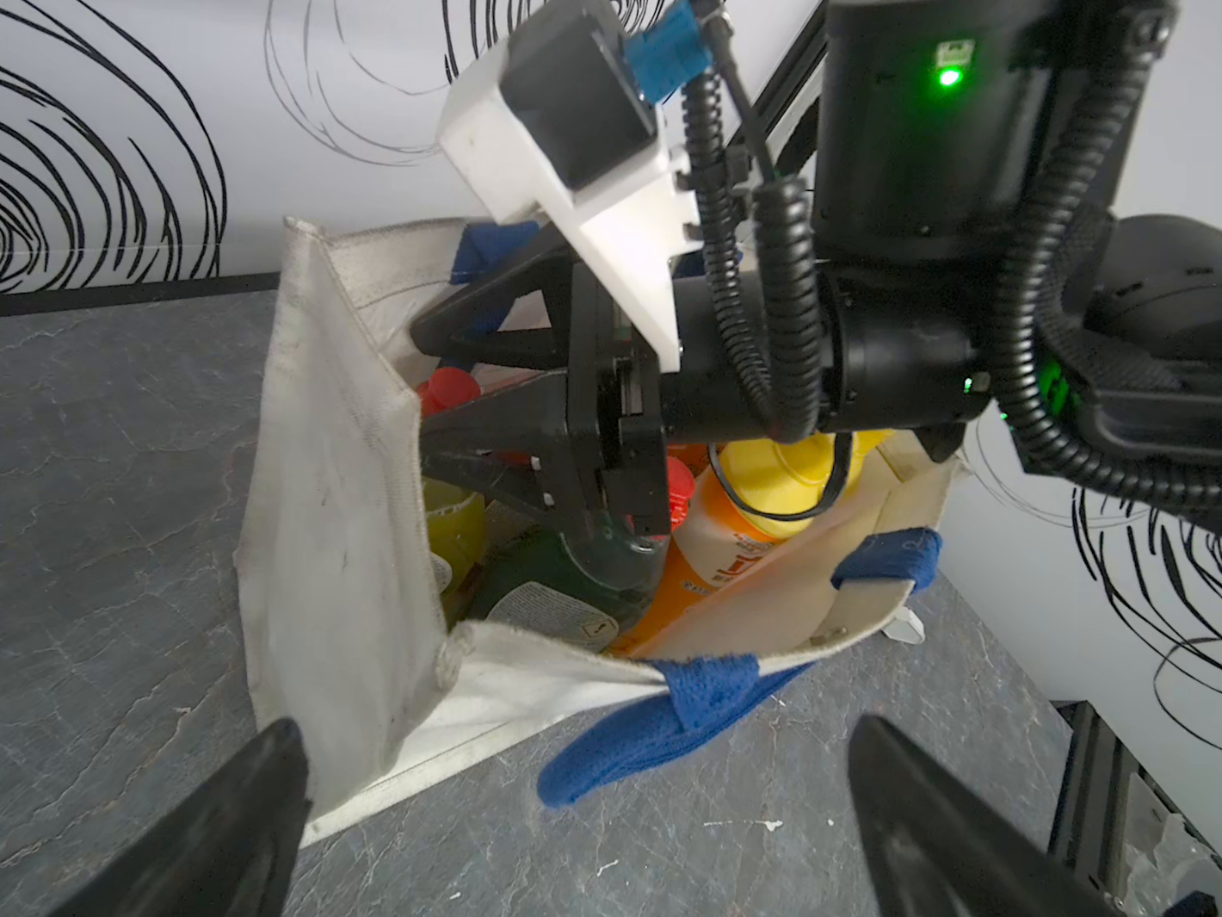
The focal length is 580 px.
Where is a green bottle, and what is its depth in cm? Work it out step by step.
Location: (573, 589)
Opposite edges: (497, 554), (653, 597)
Span in the image = sqrt((653 - 497)^2 + (597 - 554)^2) = 162 px
Physical span: about 8.3 cm
Depth = focal length * physical span / span in the image = 580 * 8.3 / 162 = 29.7 cm
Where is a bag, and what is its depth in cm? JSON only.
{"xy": [349, 582], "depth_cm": 19.7}
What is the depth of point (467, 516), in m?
0.26
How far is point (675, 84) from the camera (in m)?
0.12
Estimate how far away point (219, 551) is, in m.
0.34
